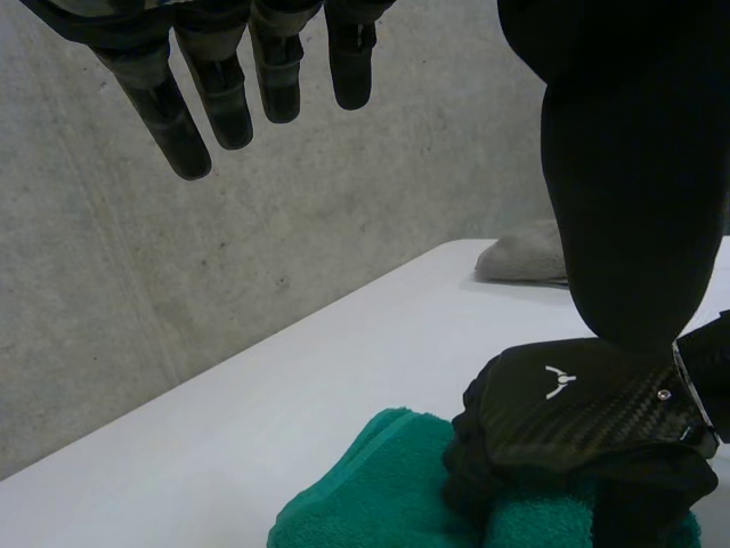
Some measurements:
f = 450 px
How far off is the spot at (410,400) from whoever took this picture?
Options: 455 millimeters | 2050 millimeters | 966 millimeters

455 millimeters

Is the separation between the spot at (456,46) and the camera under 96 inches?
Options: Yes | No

Yes

